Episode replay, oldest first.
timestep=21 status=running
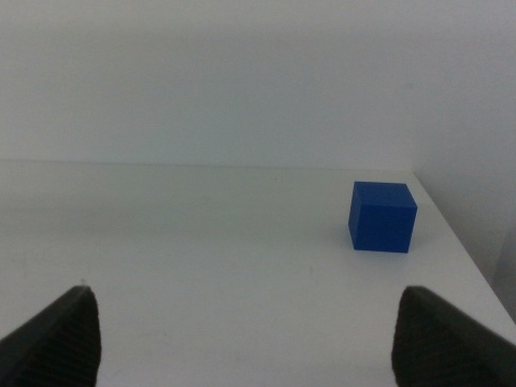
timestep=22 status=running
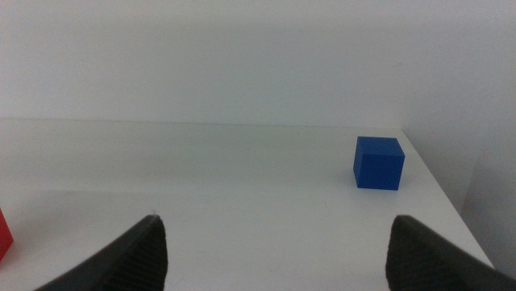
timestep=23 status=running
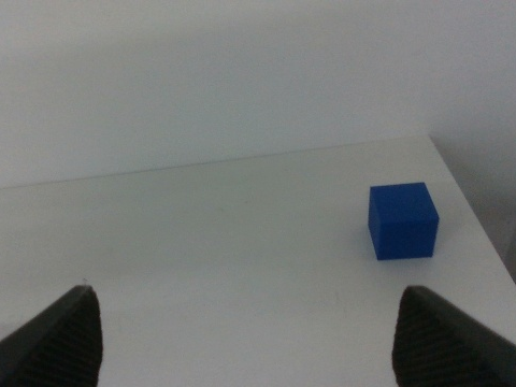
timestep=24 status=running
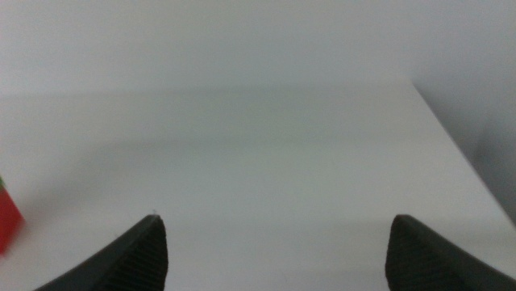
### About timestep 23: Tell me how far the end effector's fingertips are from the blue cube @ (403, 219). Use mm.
approximately 356 millimetres

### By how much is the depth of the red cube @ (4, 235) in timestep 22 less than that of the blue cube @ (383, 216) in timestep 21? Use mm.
100 millimetres

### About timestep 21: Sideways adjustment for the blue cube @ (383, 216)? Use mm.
right by 143 millimetres

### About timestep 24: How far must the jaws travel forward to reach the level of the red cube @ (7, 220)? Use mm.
approximately 203 millimetres

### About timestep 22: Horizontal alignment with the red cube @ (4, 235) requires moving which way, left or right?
left

